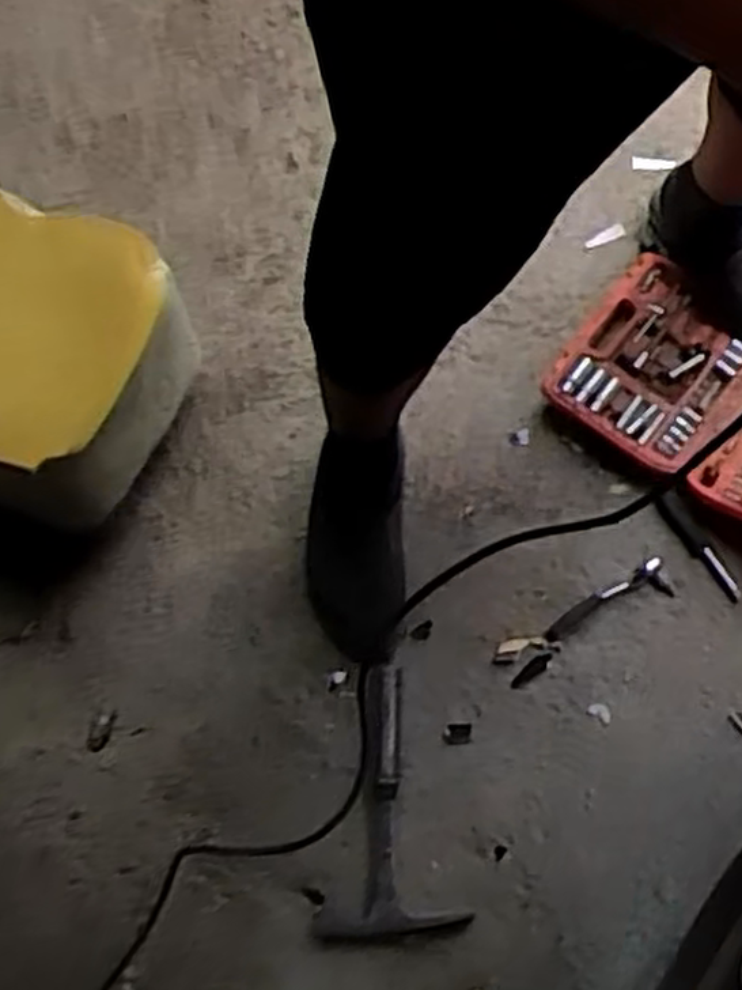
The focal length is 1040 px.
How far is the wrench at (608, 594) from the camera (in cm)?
117.5
